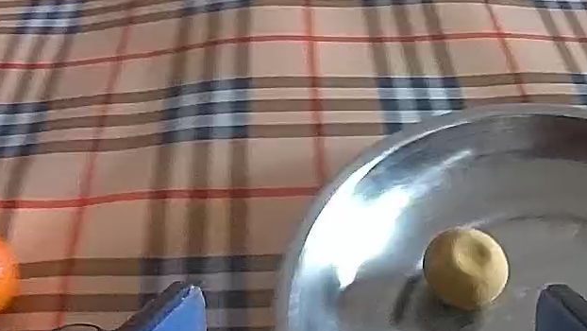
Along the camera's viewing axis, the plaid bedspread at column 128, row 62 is 34.4 cm out.
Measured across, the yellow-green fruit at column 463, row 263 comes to 3.1 cm.
